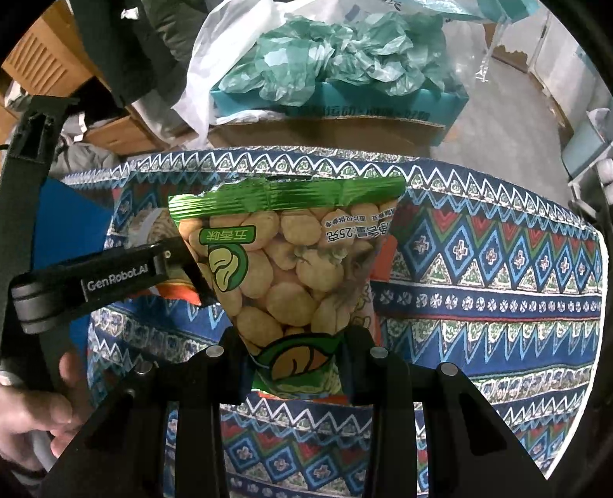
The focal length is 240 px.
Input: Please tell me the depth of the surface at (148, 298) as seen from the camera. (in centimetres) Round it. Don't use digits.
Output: eighteen centimetres
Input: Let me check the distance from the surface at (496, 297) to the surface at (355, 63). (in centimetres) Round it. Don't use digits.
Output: twenty-six centimetres
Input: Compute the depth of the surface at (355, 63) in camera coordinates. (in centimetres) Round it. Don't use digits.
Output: nineteen centimetres
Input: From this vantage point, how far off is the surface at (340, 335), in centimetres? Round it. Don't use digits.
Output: nine centimetres
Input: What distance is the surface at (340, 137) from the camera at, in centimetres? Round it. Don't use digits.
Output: thirty-two centimetres
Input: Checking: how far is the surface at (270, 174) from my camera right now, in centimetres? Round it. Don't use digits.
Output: nineteen centimetres
